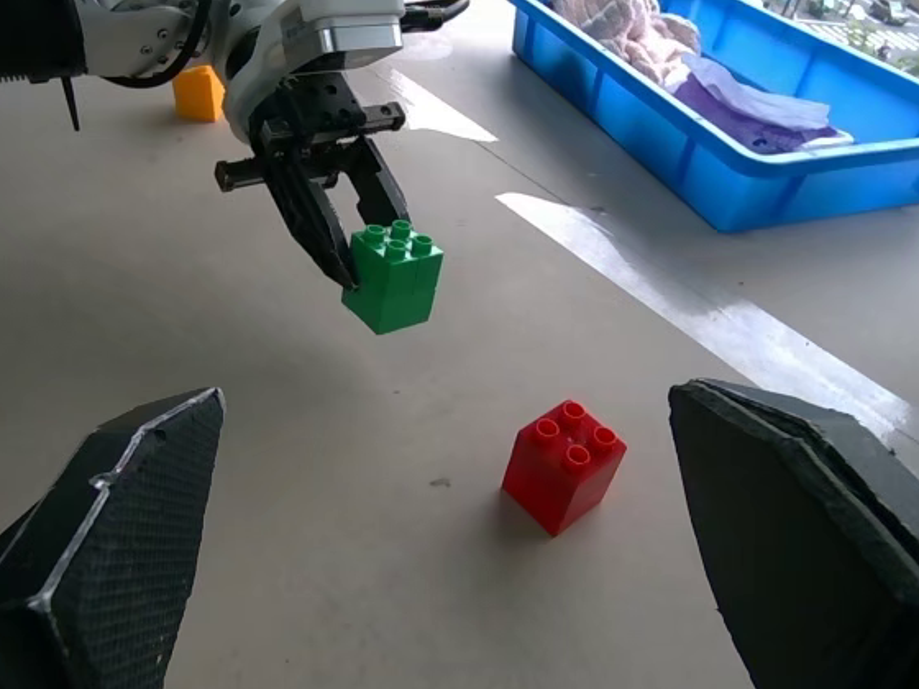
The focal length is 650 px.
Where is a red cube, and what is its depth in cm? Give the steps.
Location: (563, 461)
Opposite edges: (522, 506), (600, 423)
Size in the image = sqrt((600 - 522)**2 + (506 - 423)**2) = 114 px
Physical size ~ 4.4 cm
Distance from the camera = focal length * physical size / size in the image = 650 * 4.4 / 114 = 25.1 cm
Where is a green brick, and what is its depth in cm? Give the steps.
Location: (396, 260)
Opposite edges: (383, 332), (401, 222)
Size in the image = sqrt((401 - 383)**2 + (332 - 222)**2) = 111 px
Physical size ~ 4.8 cm
Distance from the camera = focal length * physical size / size in the image = 650 * 4.8 / 111 = 28.1 cm
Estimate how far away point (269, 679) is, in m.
0.203
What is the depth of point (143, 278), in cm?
34.1
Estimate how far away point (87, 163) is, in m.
0.422
